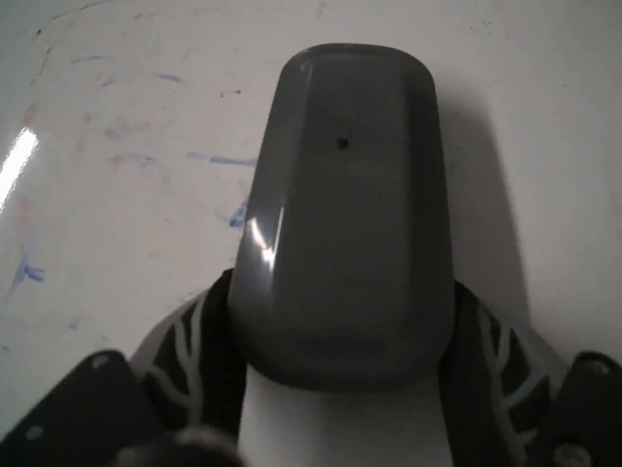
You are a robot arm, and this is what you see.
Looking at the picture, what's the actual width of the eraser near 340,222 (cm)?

About 6.0 cm

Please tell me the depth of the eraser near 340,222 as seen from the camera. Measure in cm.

About 9.7 cm

